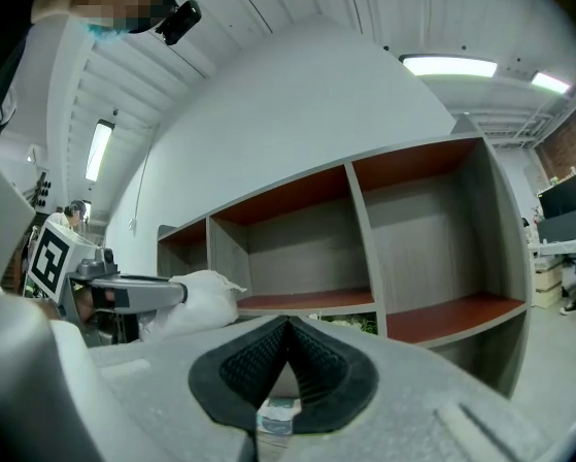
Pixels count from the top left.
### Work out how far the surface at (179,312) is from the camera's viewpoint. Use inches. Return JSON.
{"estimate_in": 5.3}

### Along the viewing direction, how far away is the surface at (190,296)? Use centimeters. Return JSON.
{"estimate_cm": 15.1}

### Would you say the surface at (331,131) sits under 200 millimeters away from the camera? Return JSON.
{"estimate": false}

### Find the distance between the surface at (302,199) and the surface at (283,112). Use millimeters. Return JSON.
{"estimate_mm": 368}

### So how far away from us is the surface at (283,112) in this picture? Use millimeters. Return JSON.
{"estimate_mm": 468}

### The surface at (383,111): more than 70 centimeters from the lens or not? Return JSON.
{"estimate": false}

